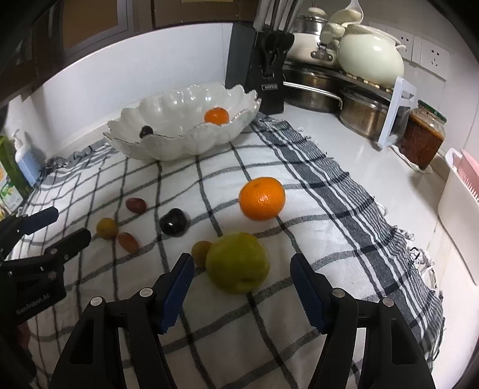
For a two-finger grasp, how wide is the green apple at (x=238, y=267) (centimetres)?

I'd estimate 4.4 cm.

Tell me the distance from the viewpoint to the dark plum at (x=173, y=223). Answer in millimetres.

166 mm or so.

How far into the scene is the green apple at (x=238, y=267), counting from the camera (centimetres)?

Close to 11.7 cm.

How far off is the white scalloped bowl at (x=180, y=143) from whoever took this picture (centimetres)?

Around 20.8 cm.

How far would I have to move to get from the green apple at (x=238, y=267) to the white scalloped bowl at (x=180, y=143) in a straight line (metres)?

It's about 0.165 m.

